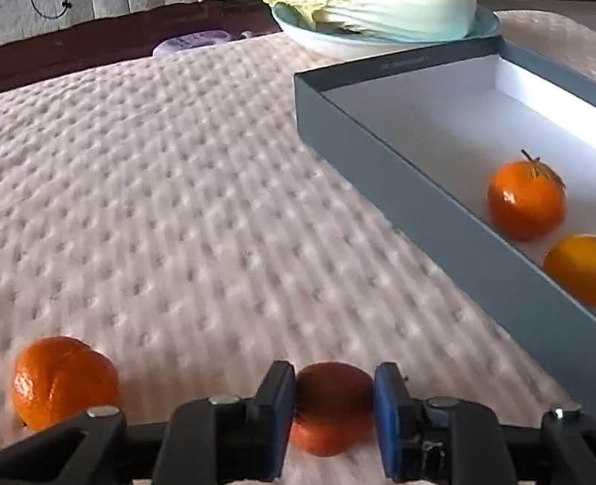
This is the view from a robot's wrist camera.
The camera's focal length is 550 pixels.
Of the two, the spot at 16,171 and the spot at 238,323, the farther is the spot at 16,171.
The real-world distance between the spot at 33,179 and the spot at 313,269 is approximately 19.8 centimeters.
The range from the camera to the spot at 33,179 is 32.3 centimeters.
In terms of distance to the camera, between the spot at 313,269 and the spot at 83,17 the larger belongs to the spot at 83,17.
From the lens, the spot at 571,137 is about 33.7 centimeters away.
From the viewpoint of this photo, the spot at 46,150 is 35.2 centimeters away.
